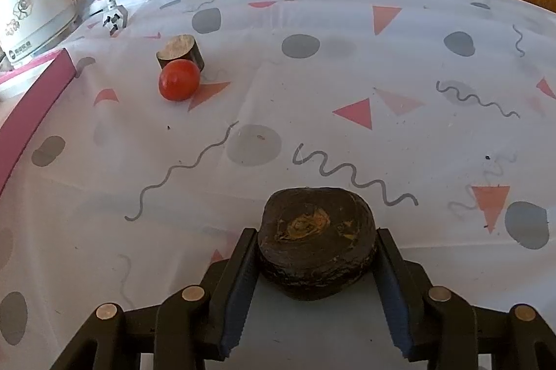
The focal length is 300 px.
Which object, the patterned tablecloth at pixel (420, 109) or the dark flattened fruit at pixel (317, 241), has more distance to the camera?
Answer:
patterned tablecloth
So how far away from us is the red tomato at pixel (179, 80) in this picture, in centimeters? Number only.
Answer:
18.0
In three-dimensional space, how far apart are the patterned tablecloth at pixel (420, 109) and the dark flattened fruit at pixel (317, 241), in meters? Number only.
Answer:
0.122
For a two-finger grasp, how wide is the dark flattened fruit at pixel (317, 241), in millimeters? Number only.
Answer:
43
